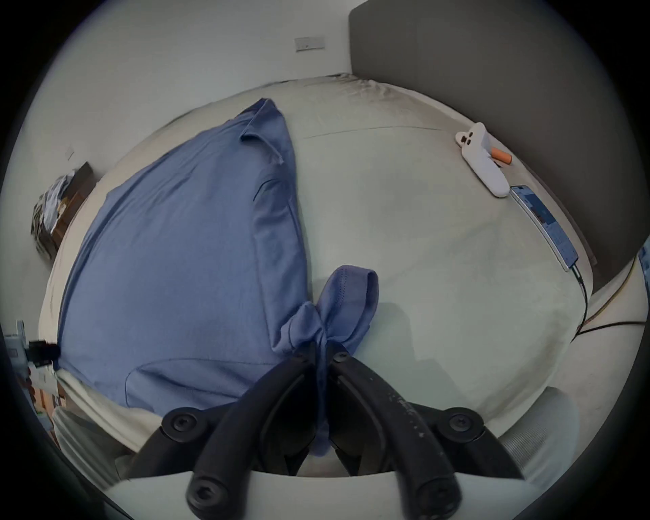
1. I need to know which of point (415, 204) and point (221, 201) is farther from the camera.
point (221, 201)
2. Would you say point (301, 194) sits under 4 inches away from the camera? Return a boolean.
false
3. From where this photo was taken, how far away is point (268, 154)?
9.1 inches
4. How distant is point (301, 194) from point (429, 176)?
5.9 inches
5. At what distance from the camera does point (302, 165) appear?
8.7 inches
6. How far does point (232, 218) lie from the point of view of this shot?
7.3 inches
7. How far is point (429, 176) from me, looking through this camera?
7.5 inches
8. How far is point (415, 204) located from point (221, 201)?
8.4 inches
